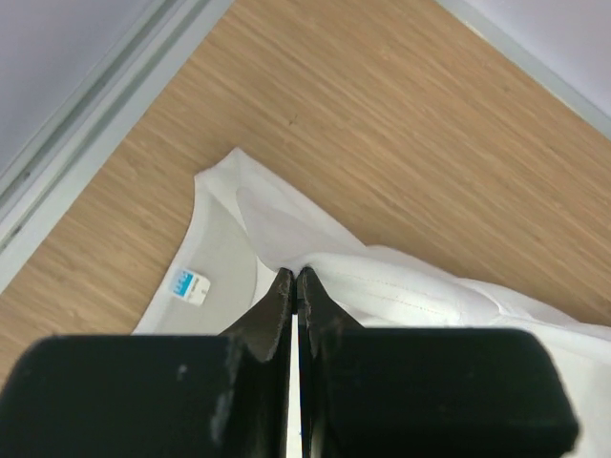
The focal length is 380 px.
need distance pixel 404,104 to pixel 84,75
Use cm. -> 30.4cm
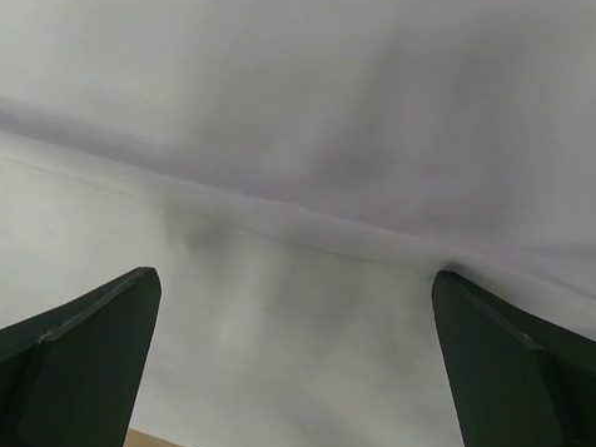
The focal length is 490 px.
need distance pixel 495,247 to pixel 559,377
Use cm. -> 7.7cm
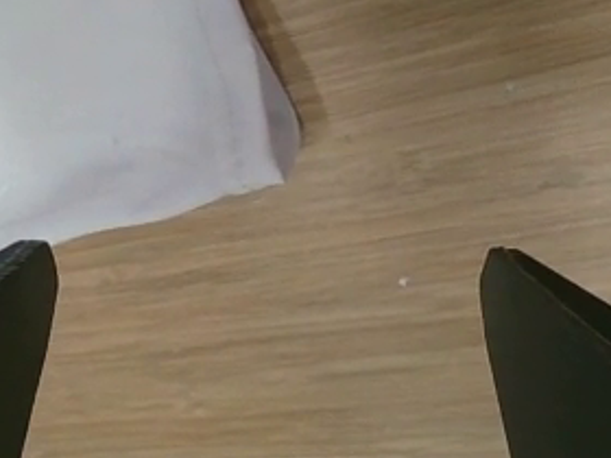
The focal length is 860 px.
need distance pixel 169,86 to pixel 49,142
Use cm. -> 4.5cm
